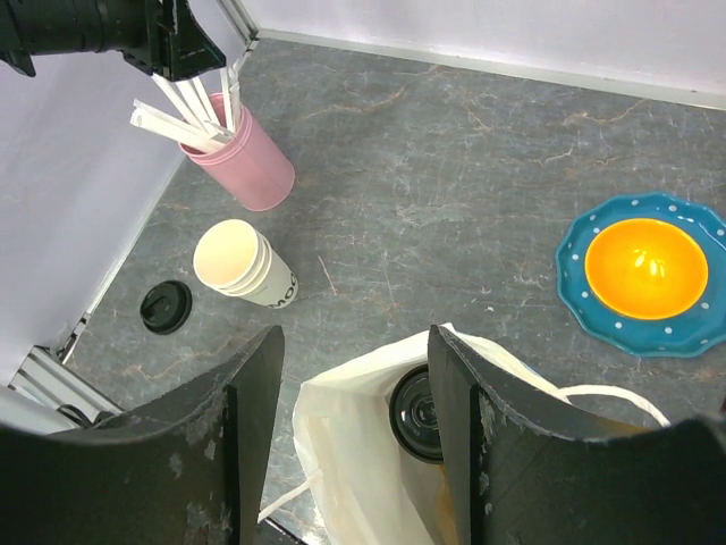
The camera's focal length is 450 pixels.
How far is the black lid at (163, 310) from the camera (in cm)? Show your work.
Physical size ≈ 8.7 cm
Opposite edges: (149, 330), (183, 284)
Apparent size = sqrt((183 - 149)^2 + (330 - 284)^2) = 57 px
Distance = focal length * physical size / apparent size = 450 * 8.7 / 57 = 68.7 cm
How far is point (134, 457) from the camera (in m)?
0.051
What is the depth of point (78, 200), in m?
0.747
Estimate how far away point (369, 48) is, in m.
0.776
